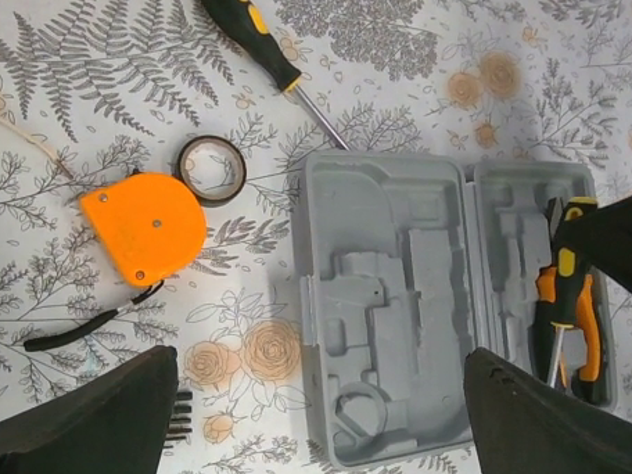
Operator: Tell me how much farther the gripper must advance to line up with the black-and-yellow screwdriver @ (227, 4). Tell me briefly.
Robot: Looks like 10.3 inches.
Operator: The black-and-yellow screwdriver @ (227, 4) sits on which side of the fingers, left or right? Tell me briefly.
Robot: From what I can see, left.
